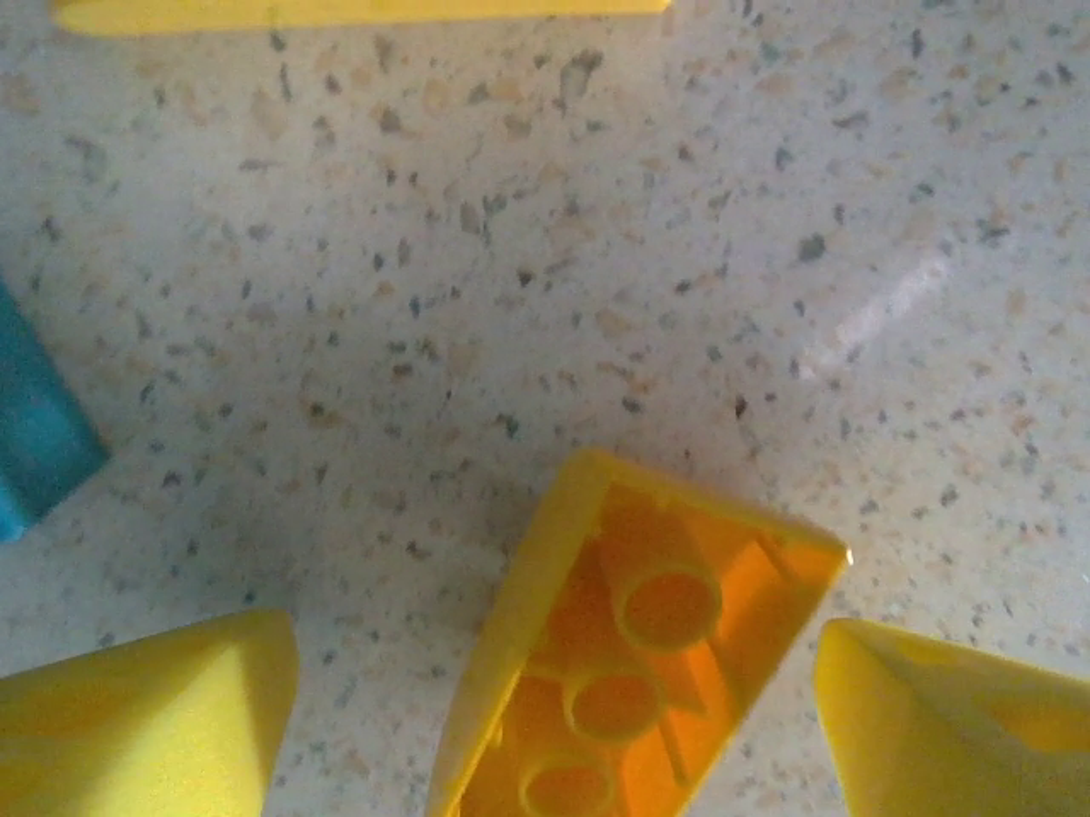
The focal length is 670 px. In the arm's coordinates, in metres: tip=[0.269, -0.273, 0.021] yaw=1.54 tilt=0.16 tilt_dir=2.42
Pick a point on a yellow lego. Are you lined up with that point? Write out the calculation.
Yellow lego: at (656, 596)
Where the gripper would land: (553, 651)
Error right in the picture ≈ 0.012 m
Error up in the picture ≈ 0.015 m
Picture right, in the arm's axes = (cos(yaw), sin(yaw)) = (cos(1.54), sin(1.54)) = (0.031, 1.000)
Picture up, in the arm's axes = (-sin(yaw), cos(yaw)) = (-1.000, 0.031)
Move = error right * picture right + error up * picture up = 0.012 * (0.031, 1.000) + 0.015 * (-1.000, 0.031) = (-0.015, 0.012) m
Target = tip + move = (0.269, -0.273) + (-0.015, 0.012) = (0.254, -0.261) m
Length of the move = sqrt((-0.015)^2 + 0.012^2) = 0.019 m
Lined up (within 0.02 m)? 0.019 < 0.02, so yes
